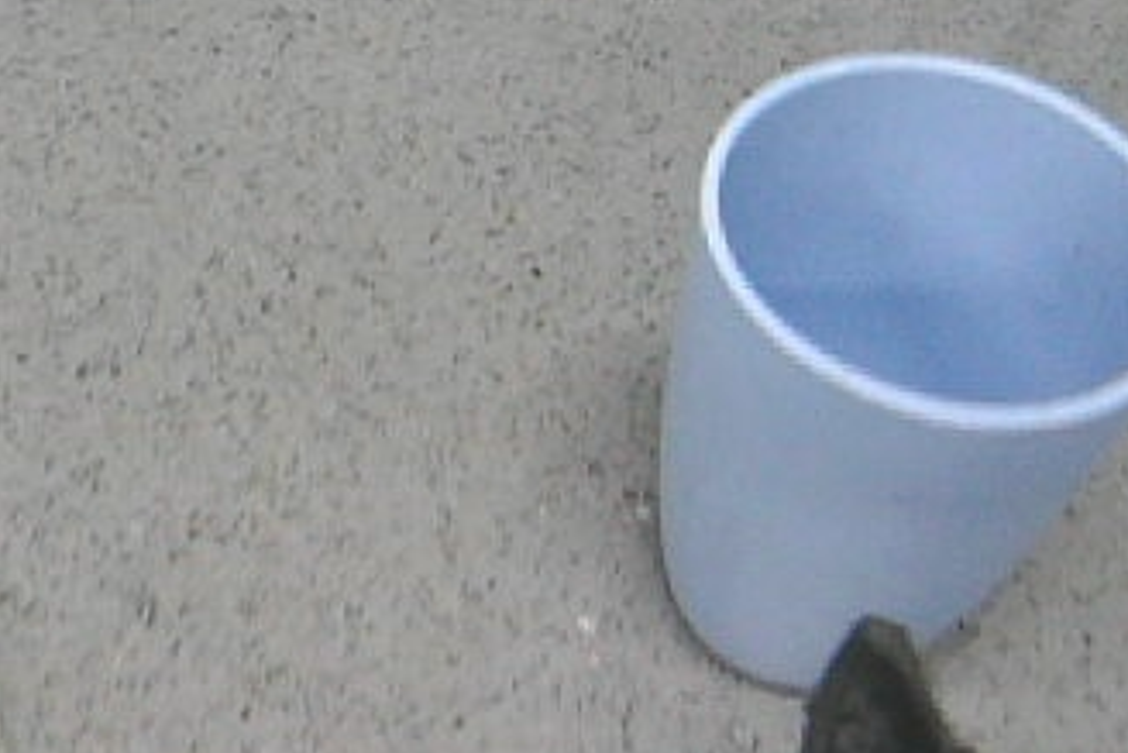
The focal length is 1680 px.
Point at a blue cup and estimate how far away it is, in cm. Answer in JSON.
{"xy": [947, 276], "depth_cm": 31.5}
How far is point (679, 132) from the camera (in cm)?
43.1
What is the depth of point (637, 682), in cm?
33.3
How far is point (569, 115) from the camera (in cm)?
43.3
